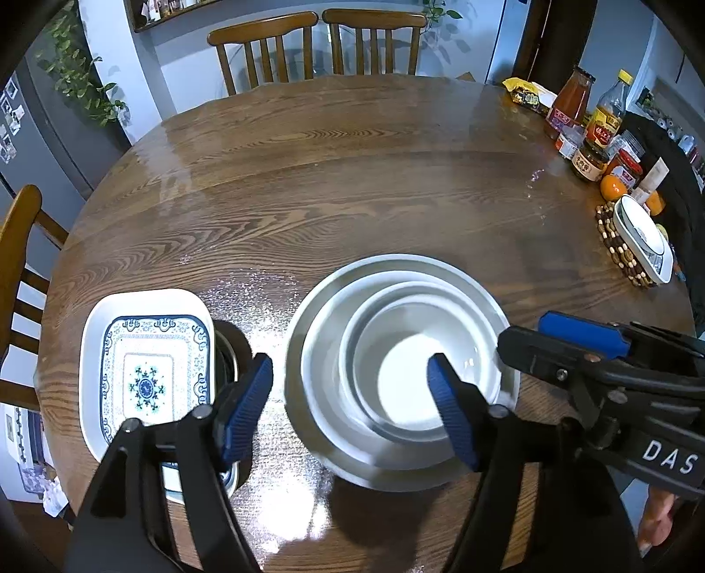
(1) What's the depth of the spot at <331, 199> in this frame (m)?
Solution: 0.273 meters
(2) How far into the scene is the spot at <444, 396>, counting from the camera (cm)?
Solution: 9.3 centimeters
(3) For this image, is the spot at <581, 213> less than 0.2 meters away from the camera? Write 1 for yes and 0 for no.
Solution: 0
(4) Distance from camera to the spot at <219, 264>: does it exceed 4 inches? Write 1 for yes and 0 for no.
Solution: 1
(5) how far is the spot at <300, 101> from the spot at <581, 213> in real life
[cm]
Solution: 49.8 centimeters
